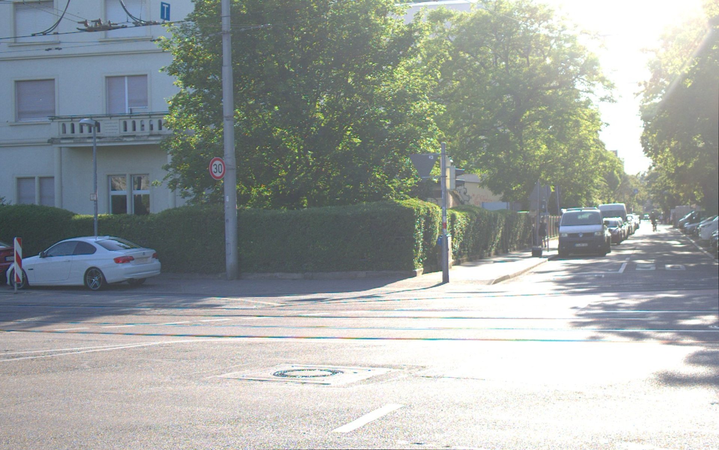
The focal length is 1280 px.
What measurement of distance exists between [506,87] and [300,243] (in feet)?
125

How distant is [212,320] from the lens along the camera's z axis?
2011 cm

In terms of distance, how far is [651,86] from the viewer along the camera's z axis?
2529 inches

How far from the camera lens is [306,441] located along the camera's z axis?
8356 mm

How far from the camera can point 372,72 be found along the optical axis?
39.8 metres

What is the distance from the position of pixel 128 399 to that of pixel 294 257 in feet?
77.3

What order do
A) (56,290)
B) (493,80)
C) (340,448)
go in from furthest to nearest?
1. (493,80)
2. (56,290)
3. (340,448)

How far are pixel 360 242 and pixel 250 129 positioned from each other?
5.88 metres

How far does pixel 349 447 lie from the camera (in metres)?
8.07

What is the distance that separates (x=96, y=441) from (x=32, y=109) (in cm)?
5177

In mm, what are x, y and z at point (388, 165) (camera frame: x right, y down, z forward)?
(983, -1678, 39495)

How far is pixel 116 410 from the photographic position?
9.75 m

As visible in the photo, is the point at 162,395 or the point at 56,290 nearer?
the point at 162,395

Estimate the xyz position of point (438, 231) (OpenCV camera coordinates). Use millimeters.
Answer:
(2306, 314, 36216)

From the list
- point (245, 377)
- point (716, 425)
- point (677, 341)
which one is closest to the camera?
point (716, 425)

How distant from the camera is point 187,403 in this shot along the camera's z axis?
10182 mm

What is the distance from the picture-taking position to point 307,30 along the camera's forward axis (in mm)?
38723

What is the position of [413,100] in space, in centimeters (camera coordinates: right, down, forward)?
(175, -365, 3931)

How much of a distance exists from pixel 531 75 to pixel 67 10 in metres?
25.4

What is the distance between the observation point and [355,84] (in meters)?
40.4

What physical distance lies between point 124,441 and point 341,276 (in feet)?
83.3

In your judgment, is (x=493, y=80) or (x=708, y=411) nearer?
(x=708, y=411)
